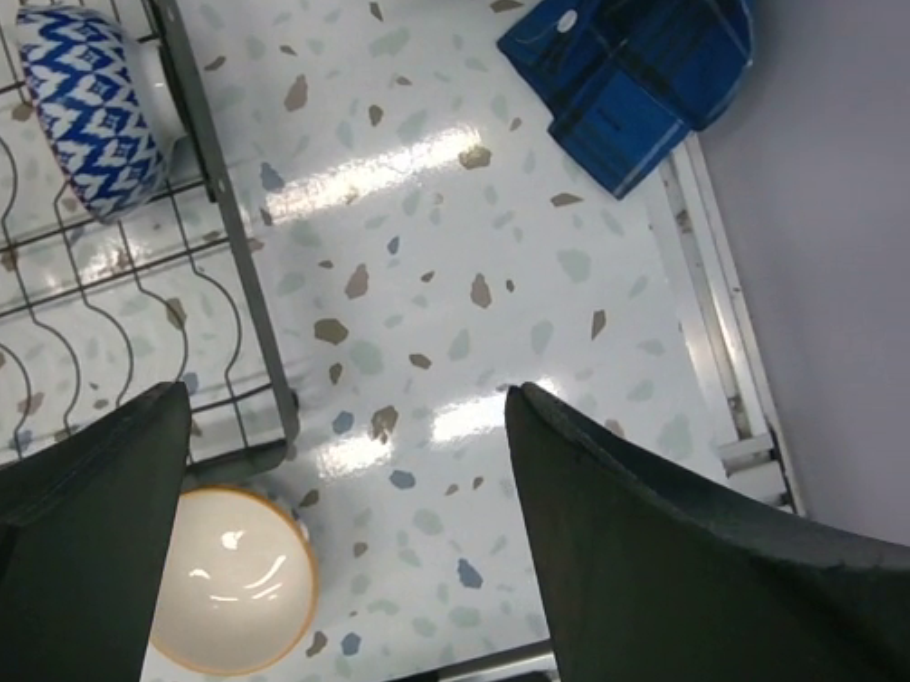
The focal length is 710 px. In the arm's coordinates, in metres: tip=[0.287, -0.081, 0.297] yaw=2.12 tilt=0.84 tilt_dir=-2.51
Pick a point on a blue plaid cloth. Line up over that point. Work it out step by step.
Blue plaid cloth: at (635, 51)
Spot straight below the gripper: (392, 317)
Error right in the picture ≈ 0.130 m
Error up in the picture ≈ 0.145 m
Picture right, in the arm's axes = (cos(yaw), sin(yaw)) = (cos(2.12), sin(2.12)) = (-0.522, 0.853)
Picture up, in the arm's axes = (-sin(yaw), cos(yaw)) = (-0.853, -0.522)
Move = error right × picture right + error up × picture up = 0.130 × (-0.522, 0.853) + 0.145 × (-0.853, -0.522) = (-0.192, 0.035) m
Target = tip + move = (0.287, -0.081) + (-0.192, 0.035) = (0.095, -0.046) m
Distance to move = √((-0.192)² + 0.035²) = 0.195 m
Lined up already (within 0.02 m)? 0.195 ≥ 0.02, so no
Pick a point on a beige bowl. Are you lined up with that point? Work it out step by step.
Beige bowl: at (237, 590)
Spot straight below the gripper: (392, 317)
Error right in the picture ≈ -0.098 m
Error up in the picture ≈ -0.178 m
Picture right, in the arm's axes = (cos(yaw), sin(yaw)) = (cos(2.12), sin(2.12)) = (-0.522, 0.853)
Picture up, in the arm's axes = (-sin(yaw), cos(yaw)) = (-0.853, -0.522)
Move = error right × picture right + error up × picture up = -0.098 × (-0.522, 0.853) + (-0.178) × (-0.853, -0.522) = (0.203, 0.009) m
Target = tip + move = (0.287, -0.081) + (0.203, 0.009) = (0.490, -0.072) m
Distance to move = √(0.203² + 0.009²) = 0.203 m
Lined up (within 0.02 m)? 0.203 ≥ 0.02, so no
